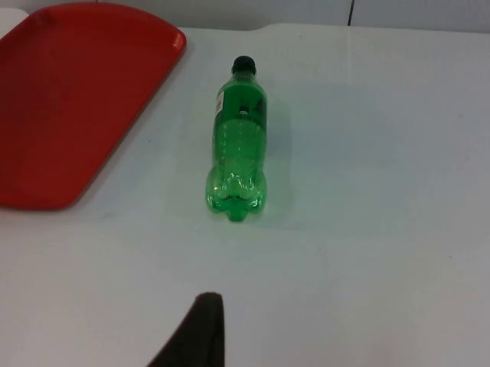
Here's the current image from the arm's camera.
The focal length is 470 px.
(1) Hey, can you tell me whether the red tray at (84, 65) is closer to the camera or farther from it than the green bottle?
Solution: Farther.
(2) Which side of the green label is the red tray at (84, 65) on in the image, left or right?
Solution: Left.
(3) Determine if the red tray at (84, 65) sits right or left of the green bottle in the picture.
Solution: Left.
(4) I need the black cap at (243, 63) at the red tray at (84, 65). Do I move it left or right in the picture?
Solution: Left.
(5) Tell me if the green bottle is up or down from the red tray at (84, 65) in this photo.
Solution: Down.
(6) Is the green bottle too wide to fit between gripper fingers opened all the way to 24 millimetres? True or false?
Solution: True.
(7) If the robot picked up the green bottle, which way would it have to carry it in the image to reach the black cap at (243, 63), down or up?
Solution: Up.
